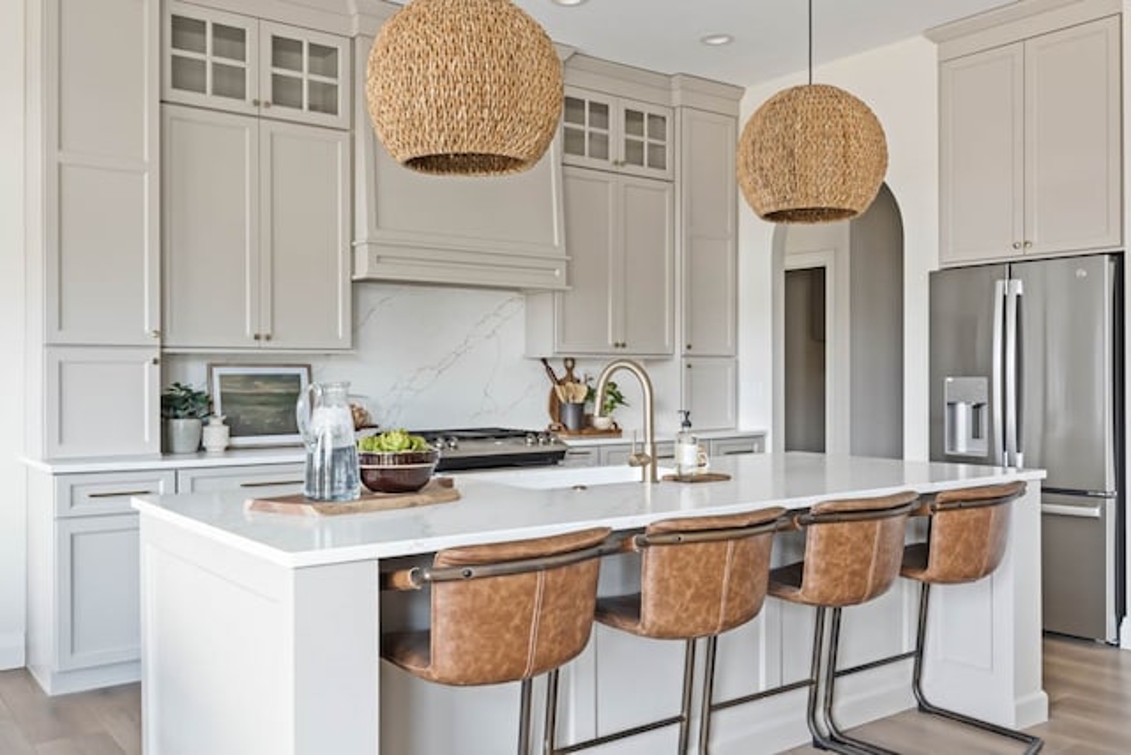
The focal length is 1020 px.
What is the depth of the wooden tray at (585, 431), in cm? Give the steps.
Opposite edges: (549, 431), (621, 434)
Actual size ≈ 40.1 cm
Apparent size = √((621 − 549)² + (434 − 431)²) = 72 px
Depth = focal length × actual size ÷ apparent size = 1020 × 40.1 ÷ 72 = 568.1 cm
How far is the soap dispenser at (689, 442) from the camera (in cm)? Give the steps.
Opposite edges: (688, 410), (682, 475)
Actual size ≈ 21.4 cm
Apparent size = √((688 − 682)² + (475 − 410)²) = 65 px
Depth = focal length × actual size ÷ apparent size = 1020 × 21.4 ÷ 65 = 335.8 cm
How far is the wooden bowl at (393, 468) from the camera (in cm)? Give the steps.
Opposite edges: (359, 474), (435, 469)
Actual size ≈ 19.8 cm
Apparent size = √((435 − 359)² + (474 − 469)²) = 76 px
Depth = focal length × actual size ÷ apparent size = 1020 × 19.8 ÷ 76 = 265.7 cm
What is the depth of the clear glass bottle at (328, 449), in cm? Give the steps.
Opposite edges: (323, 383), (333, 501)
Actual size ≈ 29.4 cm
Apparent size = √((333 − 323)² + (501 − 383)²) = 118 px
Depth = focal length × actual size ÷ apparent size = 1020 × 29.4 ÷ 118 = 254.1 cm
